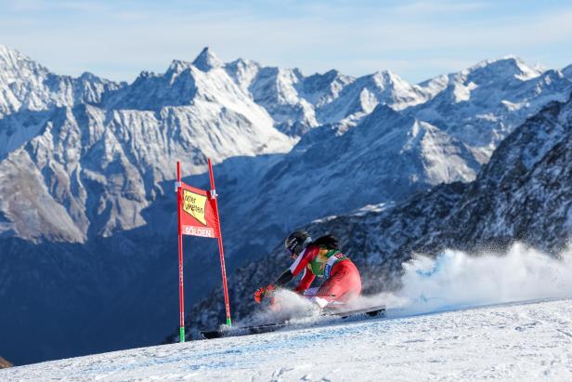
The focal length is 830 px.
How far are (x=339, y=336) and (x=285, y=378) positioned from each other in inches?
159

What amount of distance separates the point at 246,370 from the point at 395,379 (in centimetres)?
275

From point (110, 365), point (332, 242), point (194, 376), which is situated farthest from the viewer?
point (332, 242)

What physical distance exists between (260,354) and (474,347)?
150 inches

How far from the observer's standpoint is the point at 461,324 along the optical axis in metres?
15.5

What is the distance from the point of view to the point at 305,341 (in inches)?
623

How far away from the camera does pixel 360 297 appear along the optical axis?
2211cm

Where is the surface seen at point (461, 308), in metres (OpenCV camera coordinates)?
(4.00, 2.67, 19.02)

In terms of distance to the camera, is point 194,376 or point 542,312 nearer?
point 194,376

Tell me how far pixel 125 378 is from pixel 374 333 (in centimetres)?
486

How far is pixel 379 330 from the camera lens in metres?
16.2

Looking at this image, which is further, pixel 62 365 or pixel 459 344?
pixel 62 365

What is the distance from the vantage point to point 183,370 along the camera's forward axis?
45.8 ft

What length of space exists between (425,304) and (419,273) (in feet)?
7.62

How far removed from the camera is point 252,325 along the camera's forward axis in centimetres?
2078

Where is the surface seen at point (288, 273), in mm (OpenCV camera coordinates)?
(59, 2096, 21109)

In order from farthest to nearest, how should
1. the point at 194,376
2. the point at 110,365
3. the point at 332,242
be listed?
the point at 332,242 > the point at 110,365 > the point at 194,376

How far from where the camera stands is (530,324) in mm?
14750

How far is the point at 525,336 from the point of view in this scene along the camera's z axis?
13680mm

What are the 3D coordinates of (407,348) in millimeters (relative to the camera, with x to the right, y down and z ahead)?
(1991, 2578, 13672)

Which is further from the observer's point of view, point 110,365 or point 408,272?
point 408,272

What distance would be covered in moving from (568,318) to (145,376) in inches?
299

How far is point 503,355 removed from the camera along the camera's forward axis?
40.5 ft
